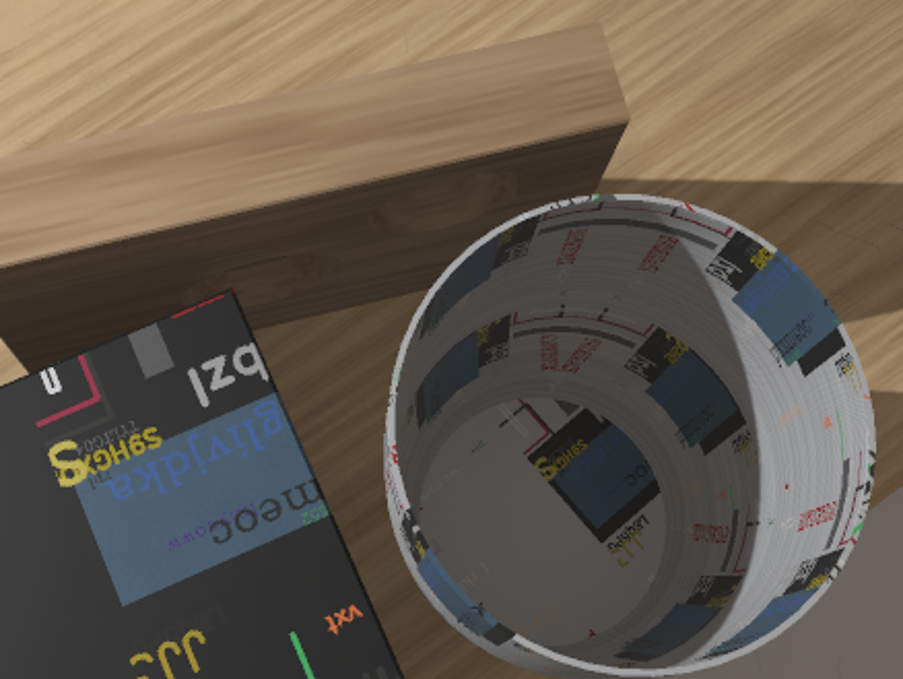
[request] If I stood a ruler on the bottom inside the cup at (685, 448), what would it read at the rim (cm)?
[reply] about 12.2 cm
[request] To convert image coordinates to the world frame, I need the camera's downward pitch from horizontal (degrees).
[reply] about 76°
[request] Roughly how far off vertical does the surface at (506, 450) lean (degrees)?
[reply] about 90°
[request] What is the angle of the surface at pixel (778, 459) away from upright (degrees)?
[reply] about 3°
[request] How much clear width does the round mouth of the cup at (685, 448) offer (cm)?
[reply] about 7.7 cm
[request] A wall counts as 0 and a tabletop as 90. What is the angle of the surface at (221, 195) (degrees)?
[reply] about 90°
